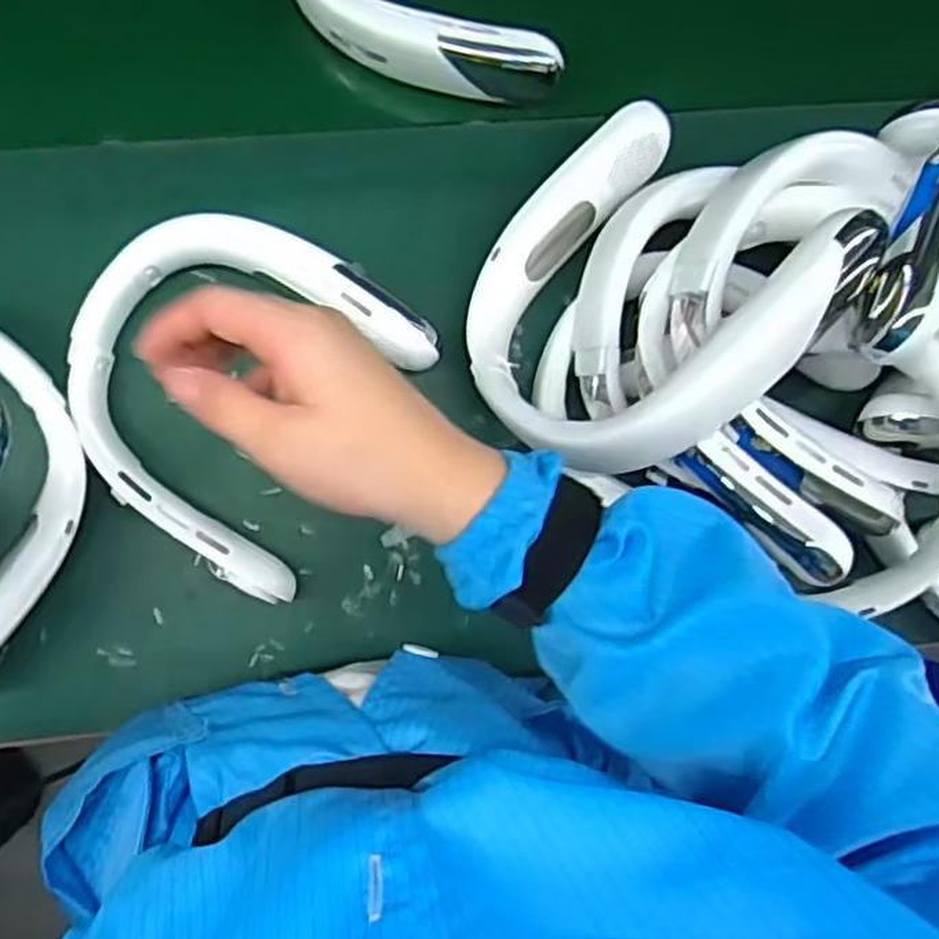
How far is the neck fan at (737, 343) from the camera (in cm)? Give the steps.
Edges: (669, 120), (507, 428)
Actual span ≈ 20.6 cm
Apparent span = √((669 − 507)² + (428 − 120)²) = 348 px
Focal length ≈ 830 px
Depth = focal length × actual span / apparent span = 830 × 20.6 / 348 = 49.1 cm
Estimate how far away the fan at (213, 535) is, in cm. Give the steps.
Edges: (319, 246), (151, 524)
Actual span ≈ 20.8 cm
Apparent span = √((319 − 151)² + (524 − 246)²) = 325 px
Depth = focal length × actual span / apparent span = 830 × 20.8 / 325 = 53.1 cm
